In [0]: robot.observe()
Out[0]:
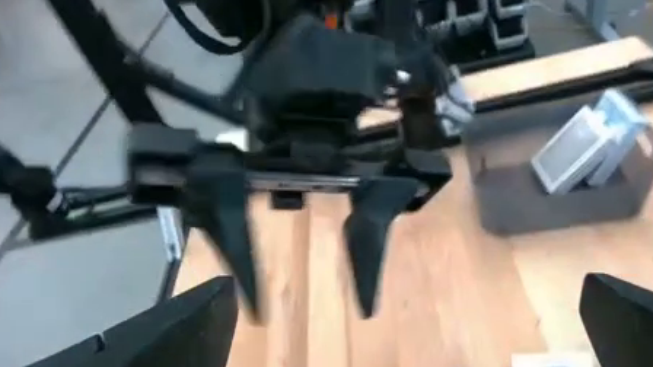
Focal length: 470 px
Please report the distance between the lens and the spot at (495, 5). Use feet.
7.0 feet
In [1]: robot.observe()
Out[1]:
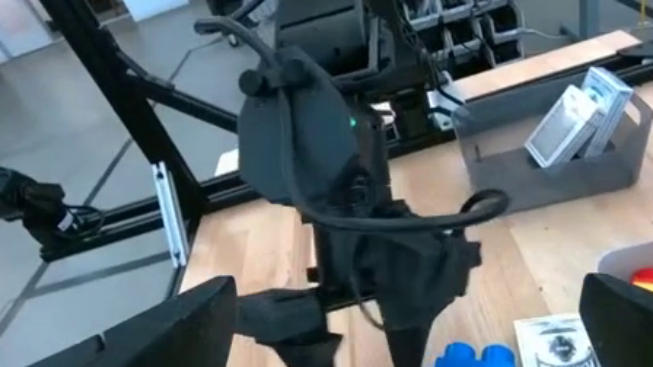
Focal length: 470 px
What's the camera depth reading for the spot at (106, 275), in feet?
7.4 feet
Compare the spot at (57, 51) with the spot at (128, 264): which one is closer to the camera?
the spot at (128, 264)
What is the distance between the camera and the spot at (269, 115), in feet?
0.8 feet
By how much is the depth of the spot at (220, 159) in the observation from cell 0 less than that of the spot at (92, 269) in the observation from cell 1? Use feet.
6.9 feet
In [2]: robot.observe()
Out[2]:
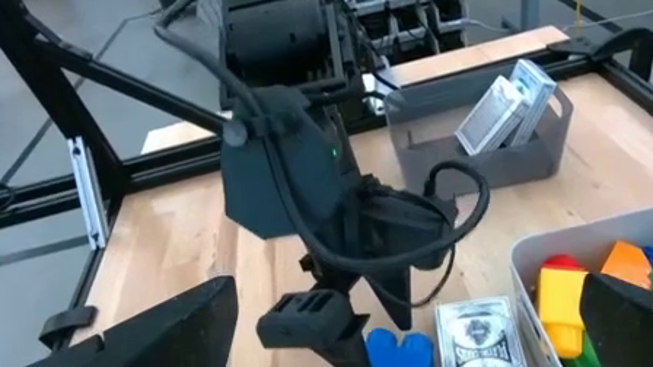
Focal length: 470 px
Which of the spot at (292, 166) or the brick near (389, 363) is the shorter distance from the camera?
the spot at (292, 166)
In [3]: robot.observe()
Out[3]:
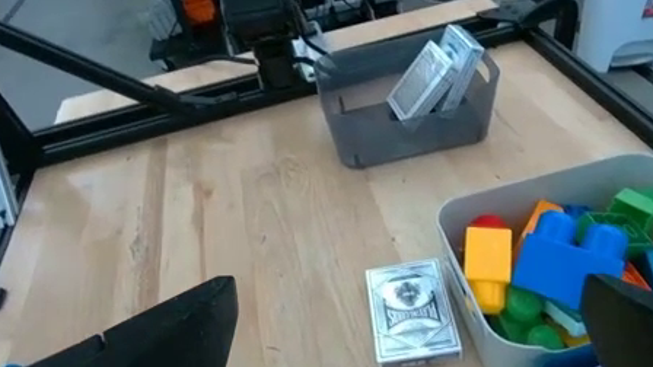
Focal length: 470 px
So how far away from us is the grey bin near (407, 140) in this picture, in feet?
1.7 feet
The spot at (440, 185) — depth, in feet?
1.7 feet
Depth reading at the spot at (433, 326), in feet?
1.2 feet
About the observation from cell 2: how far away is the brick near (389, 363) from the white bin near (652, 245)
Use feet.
0.8 feet
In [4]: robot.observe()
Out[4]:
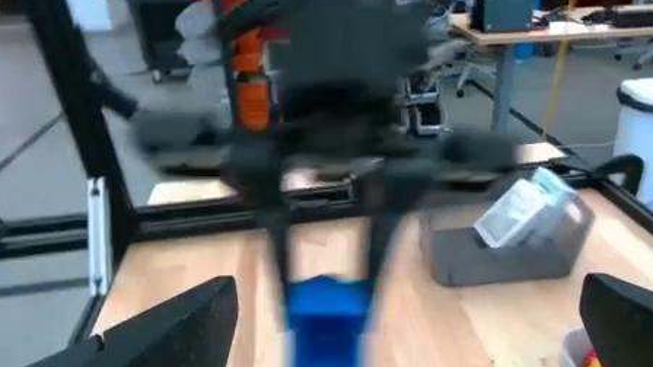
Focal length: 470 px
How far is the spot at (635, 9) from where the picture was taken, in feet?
7.3 feet
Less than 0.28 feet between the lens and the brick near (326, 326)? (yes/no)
no
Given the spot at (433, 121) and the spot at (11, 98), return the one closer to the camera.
the spot at (433, 121)
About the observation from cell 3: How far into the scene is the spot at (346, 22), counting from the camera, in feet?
7.5 feet
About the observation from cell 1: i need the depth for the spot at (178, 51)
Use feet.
15.8 feet
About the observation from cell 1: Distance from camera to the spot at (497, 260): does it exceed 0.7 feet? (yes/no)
yes
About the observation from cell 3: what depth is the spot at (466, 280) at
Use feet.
1.0 feet
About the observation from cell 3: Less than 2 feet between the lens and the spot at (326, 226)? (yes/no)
yes
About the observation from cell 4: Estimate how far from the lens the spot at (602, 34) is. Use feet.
7.0 feet
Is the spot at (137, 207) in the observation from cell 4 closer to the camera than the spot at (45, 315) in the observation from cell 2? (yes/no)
yes
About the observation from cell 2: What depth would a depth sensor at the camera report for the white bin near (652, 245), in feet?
1.2 feet
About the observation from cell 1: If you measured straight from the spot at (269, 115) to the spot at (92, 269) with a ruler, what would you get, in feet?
7.9 feet
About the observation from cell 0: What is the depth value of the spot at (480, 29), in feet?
7.2 feet
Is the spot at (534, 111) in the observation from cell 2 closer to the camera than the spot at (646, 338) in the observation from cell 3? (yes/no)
no
